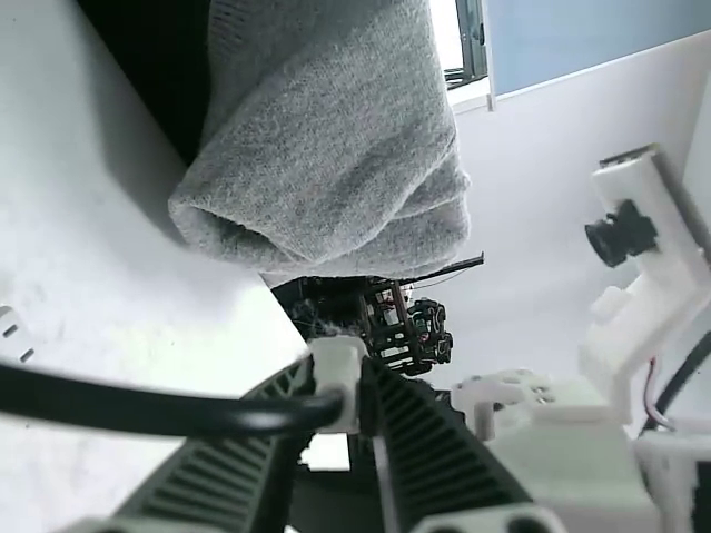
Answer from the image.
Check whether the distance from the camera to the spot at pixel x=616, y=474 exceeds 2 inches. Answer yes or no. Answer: Yes.
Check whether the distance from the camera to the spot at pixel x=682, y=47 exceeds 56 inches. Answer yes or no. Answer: Yes.
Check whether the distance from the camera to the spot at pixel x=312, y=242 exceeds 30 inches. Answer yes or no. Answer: No.
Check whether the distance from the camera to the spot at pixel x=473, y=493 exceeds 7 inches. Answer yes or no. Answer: No.
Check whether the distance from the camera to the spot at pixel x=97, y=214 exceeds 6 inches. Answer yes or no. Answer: Yes.
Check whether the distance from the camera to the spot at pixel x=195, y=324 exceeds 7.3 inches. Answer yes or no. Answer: Yes.
